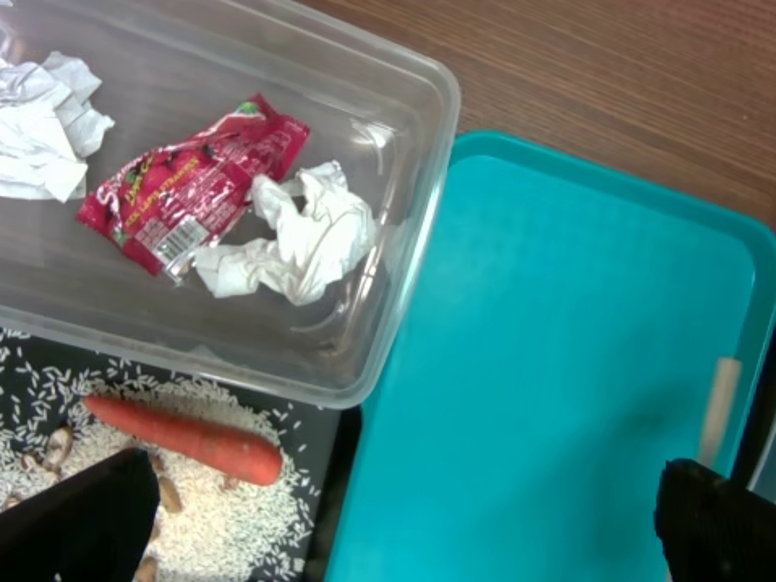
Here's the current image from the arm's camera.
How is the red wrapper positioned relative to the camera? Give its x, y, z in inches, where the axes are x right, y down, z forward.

(-5.7, -2.1, 12.7)

